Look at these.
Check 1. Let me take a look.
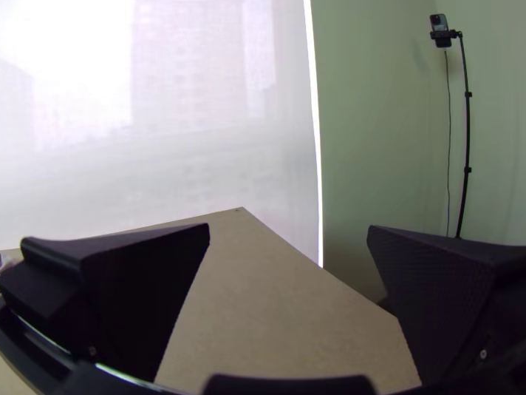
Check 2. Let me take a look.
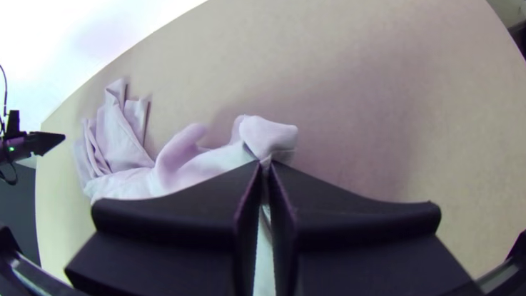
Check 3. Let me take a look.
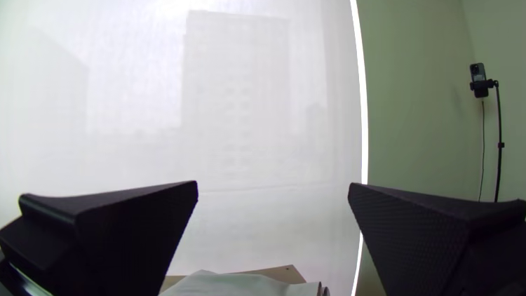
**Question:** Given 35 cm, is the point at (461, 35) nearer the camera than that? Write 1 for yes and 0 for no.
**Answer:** 0

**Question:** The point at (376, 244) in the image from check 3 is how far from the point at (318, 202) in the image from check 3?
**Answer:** around 60 cm

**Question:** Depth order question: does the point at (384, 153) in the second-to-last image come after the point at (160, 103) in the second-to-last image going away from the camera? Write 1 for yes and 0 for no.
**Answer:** 0

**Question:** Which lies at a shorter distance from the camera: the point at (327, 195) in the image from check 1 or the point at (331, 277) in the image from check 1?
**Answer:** the point at (331, 277) in the image from check 1

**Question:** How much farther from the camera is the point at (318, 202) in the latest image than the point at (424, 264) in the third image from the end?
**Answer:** 60 cm

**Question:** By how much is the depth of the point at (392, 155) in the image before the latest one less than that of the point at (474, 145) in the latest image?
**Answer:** 60 cm

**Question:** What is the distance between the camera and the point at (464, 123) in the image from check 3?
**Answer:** around 79 cm

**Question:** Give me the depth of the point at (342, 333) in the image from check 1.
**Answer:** around 22 cm

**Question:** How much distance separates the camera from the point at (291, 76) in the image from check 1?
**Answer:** around 64 cm

